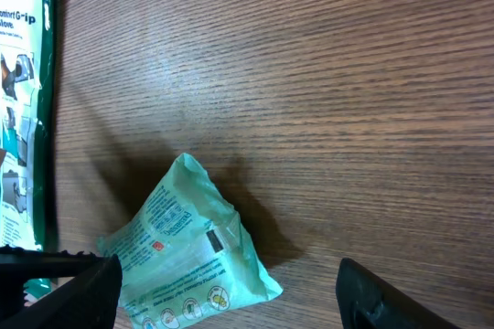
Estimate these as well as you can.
[request] How should the gripper move sideways to line up with the mint wipes pack at (196, 274): to the left or to the right?
[reply] left
[request] Looking through the camera, how would the mint wipes pack at (196, 274) have to move, left/right, up/down and forward/back, to end up at the green packet at (3, 28)?
[reply] left: 15.2 cm, up: 15.7 cm, forward: 6.9 cm
